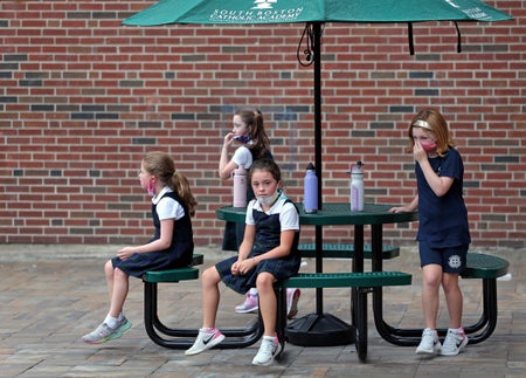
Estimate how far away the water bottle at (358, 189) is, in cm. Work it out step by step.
Edge pixels: (357, 161), (357, 211)
Actual span ≈ 30.3 cm
Span in the image = 211 - 161 = 50 px
Focal length ≈ 1900 px
Distance = focal length · actual span / span in the image = 1900 · 30.3 / 50 = 1151.4 cm
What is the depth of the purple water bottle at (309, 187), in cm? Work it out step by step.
Edge pixels: (310, 162), (310, 213)
Actual span ≈ 30.2 cm
Span in the image = 213 - 162 = 51 px
Distance = focal length · actual span / span in the image = 1900 · 30.2 / 51 = 1125.1 cm
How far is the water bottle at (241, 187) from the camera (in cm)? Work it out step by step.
Edge pixels: (240, 166), (240, 207)
Actual span ≈ 26.3 cm
Span in the image = 207 - 166 = 41 px
Distance = focal length · actual span / span in the image = 1900 · 26.3 / 41 = 1218.8 cm
